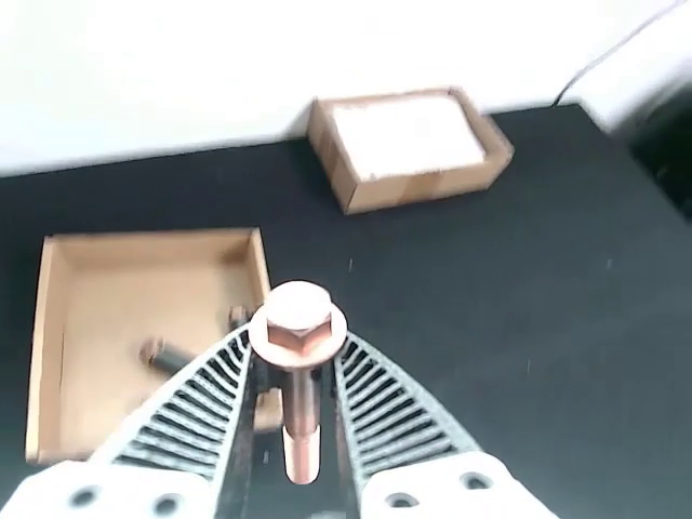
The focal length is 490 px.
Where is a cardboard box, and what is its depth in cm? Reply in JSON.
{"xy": [359, 195], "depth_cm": 51.3}
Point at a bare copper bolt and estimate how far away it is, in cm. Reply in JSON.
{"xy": [298, 329], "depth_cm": 11.2}
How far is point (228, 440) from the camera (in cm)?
9.1
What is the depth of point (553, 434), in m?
0.451
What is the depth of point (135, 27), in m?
0.415
